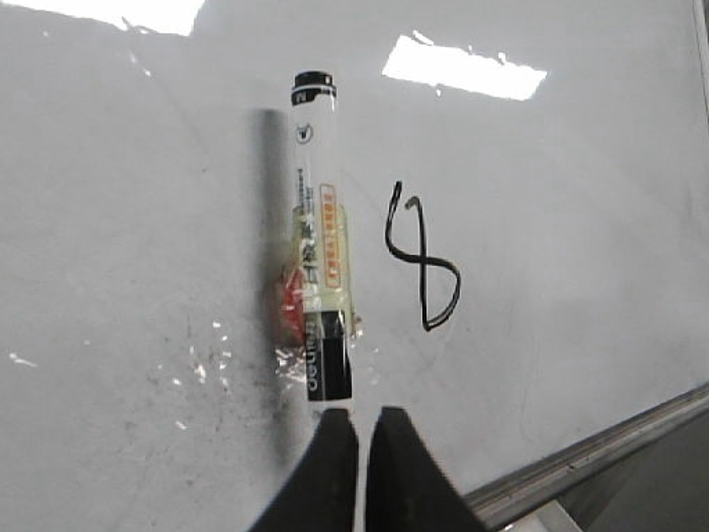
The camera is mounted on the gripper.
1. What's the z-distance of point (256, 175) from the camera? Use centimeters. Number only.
22.0
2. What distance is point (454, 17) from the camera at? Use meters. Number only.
0.316
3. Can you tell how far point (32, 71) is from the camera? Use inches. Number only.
6.6
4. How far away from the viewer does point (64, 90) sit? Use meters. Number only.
0.174
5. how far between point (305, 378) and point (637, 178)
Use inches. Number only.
13.2
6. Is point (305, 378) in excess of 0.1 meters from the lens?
yes
